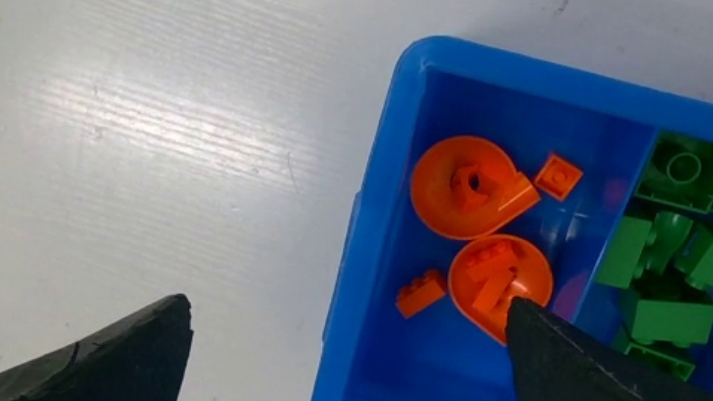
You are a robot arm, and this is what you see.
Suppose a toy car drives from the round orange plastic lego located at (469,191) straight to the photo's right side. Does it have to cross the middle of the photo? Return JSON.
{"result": "no"}
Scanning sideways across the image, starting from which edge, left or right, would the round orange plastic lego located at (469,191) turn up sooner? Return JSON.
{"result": "right"}
